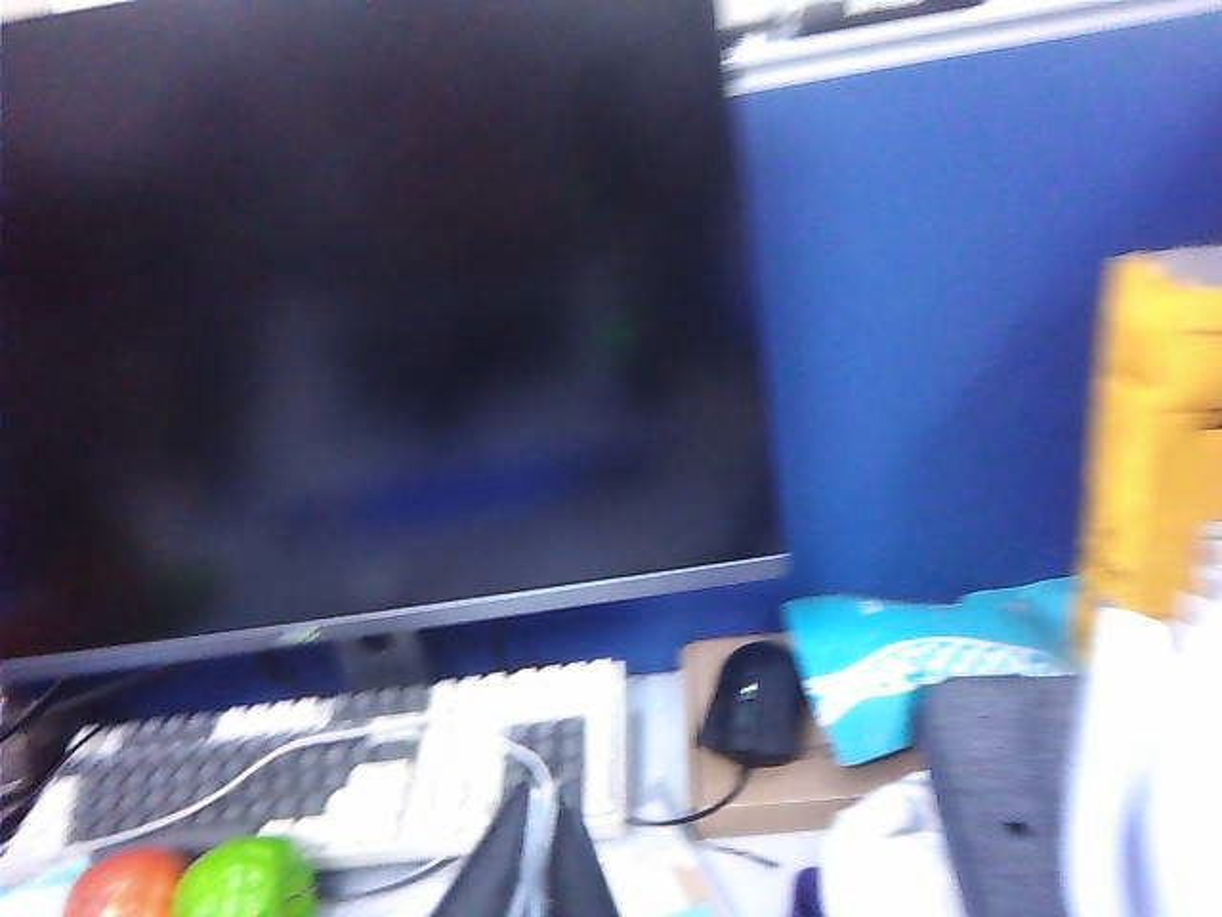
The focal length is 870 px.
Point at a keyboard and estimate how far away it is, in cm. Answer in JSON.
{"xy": [409, 788], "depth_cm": 59.7}
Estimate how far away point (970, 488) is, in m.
0.652
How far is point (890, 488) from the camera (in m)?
0.651
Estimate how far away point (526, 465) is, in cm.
50.4
